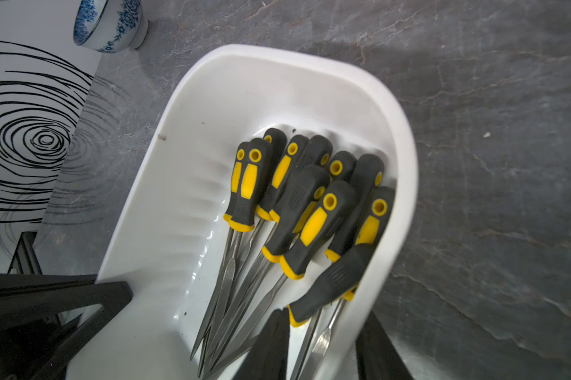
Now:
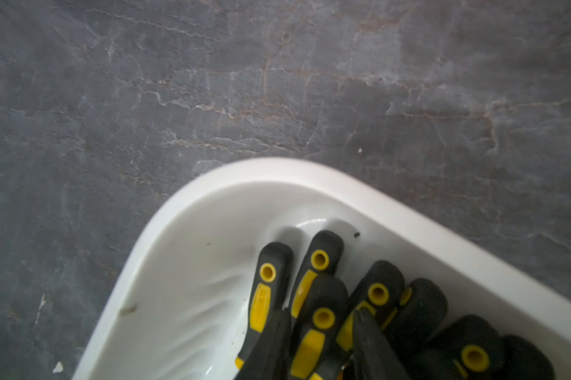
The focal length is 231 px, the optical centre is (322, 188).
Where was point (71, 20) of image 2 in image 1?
[155, 77]
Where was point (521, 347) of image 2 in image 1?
[368, 153]
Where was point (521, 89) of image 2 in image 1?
[374, 25]
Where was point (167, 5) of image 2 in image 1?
[200, 51]
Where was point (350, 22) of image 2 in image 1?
[287, 25]
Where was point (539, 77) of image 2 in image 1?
[382, 15]
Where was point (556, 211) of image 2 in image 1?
[399, 83]
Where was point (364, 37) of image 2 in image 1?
[294, 30]
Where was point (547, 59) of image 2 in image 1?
[385, 4]
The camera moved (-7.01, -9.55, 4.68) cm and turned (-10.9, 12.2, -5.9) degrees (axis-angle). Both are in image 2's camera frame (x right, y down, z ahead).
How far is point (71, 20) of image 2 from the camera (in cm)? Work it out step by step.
Same point in image 1: (155, 77)
Lens distortion: small, but non-square pixels can throw off triangulation
Estimated depth ≈ 18.0 cm
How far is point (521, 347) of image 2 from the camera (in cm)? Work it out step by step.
Same point in image 1: (368, 153)
Lens distortion: small, but non-square pixels can throw off triangulation
Estimated depth ≈ 8.3 cm
